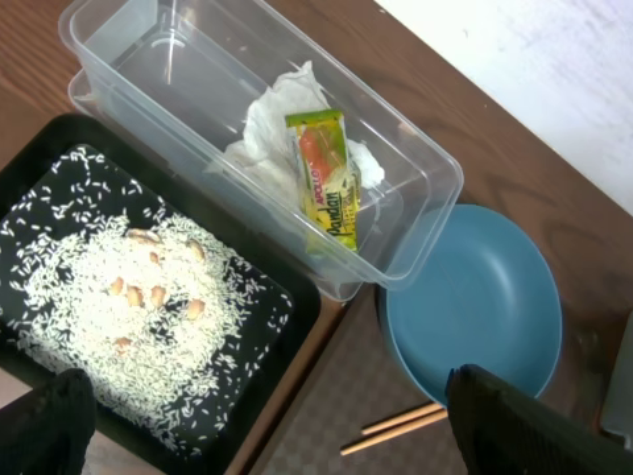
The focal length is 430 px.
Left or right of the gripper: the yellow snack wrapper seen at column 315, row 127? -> right
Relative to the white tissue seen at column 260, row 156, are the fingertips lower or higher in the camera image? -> Lower.
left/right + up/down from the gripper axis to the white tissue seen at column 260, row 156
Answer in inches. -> left by 0.3, down by 1.4
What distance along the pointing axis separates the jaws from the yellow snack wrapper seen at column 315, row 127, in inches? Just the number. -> 12.8
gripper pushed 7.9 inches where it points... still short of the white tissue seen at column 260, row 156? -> Yes.
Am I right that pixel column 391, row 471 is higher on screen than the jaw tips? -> No.
